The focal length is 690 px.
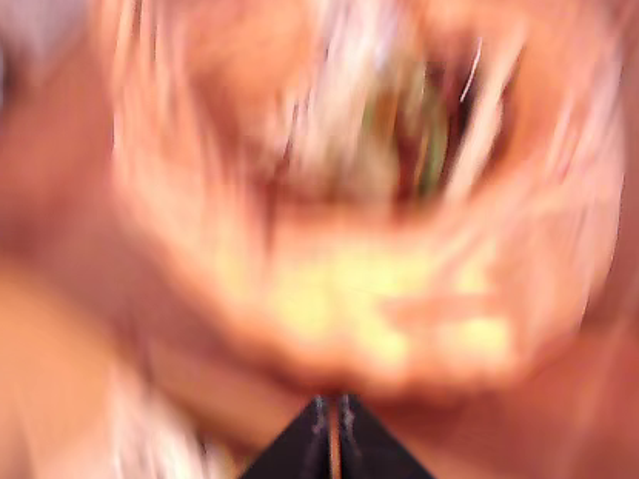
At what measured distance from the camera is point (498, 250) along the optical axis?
0.234m

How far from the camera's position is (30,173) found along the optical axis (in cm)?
50.9

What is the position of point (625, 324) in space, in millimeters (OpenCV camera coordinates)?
(147, 41, 337)

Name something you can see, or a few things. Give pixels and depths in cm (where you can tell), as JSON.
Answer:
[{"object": "white-green pouch", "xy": [376, 120], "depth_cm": 33.4}, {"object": "blurred basket", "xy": [359, 196]}]

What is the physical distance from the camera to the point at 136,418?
296 millimetres

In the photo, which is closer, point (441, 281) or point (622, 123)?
point (441, 281)

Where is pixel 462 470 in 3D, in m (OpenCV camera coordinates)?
(0.065, 0.106, 0.316)

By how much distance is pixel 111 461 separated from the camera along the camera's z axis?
284mm

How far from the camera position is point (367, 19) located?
0.335 m

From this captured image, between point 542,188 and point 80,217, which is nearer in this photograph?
point 542,188

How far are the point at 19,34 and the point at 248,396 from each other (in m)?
0.364

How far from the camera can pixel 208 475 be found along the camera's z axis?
0.289 metres

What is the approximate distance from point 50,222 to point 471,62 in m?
0.304

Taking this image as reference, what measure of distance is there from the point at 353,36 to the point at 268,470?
0.270 meters

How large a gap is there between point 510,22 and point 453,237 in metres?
0.118

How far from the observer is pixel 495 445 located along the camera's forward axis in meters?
0.319

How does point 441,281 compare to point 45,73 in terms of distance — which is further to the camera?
point 45,73

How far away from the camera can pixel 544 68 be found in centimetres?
28.5
